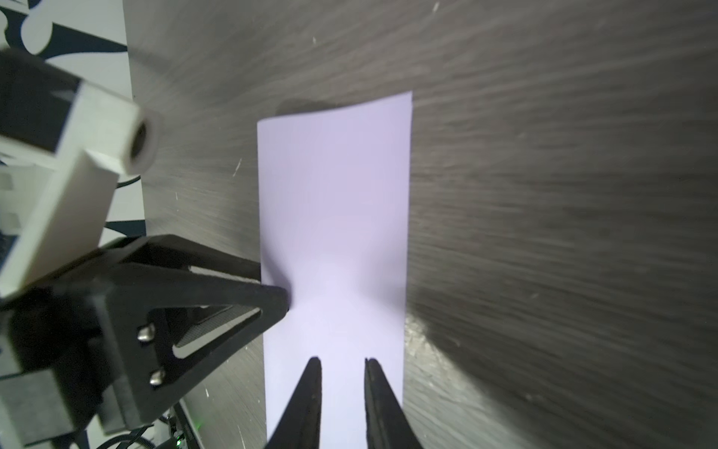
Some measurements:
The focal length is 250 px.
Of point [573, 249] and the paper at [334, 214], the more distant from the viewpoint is the paper at [334, 214].
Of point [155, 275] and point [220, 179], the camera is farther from point [220, 179].
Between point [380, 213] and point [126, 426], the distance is 143 mm.
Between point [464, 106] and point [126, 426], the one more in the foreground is point [464, 106].
